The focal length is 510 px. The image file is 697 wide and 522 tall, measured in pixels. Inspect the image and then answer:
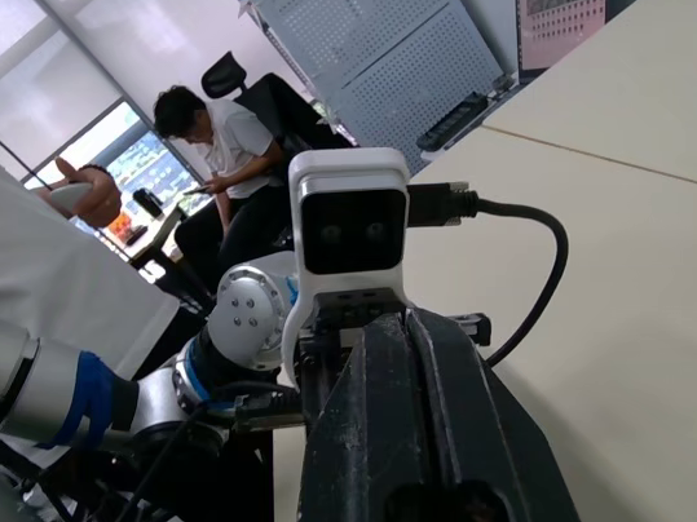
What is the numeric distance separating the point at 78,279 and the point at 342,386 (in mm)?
886

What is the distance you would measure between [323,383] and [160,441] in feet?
0.743

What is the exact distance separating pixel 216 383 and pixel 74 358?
0.351ft

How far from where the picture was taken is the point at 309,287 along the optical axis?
21.2 cm

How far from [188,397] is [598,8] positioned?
0.897 meters

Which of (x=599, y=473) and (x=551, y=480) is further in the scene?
(x=599, y=473)

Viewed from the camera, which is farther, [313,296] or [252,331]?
[252,331]

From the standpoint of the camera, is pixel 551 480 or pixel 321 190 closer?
pixel 551 480

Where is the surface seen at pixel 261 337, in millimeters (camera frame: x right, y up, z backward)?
(-56, -50, -325)

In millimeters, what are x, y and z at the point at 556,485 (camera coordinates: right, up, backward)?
(25, -27, -59)

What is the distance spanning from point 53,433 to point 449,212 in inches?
12.26

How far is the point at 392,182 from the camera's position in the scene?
187 mm

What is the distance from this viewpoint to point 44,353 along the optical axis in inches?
13.86

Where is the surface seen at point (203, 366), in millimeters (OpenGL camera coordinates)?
(-102, -74, -352)

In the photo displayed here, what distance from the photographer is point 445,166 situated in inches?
28.32

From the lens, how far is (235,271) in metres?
0.337

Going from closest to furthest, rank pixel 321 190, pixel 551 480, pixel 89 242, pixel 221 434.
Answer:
pixel 551 480, pixel 321 190, pixel 221 434, pixel 89 242

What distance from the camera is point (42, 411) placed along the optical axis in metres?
0.337

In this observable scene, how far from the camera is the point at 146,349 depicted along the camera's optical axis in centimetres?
85.0

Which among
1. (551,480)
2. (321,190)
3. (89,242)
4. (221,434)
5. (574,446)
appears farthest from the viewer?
(89,242)

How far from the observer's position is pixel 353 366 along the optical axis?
75 millimetres

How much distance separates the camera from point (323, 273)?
20.7 centimetres

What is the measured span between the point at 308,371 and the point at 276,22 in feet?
4.407
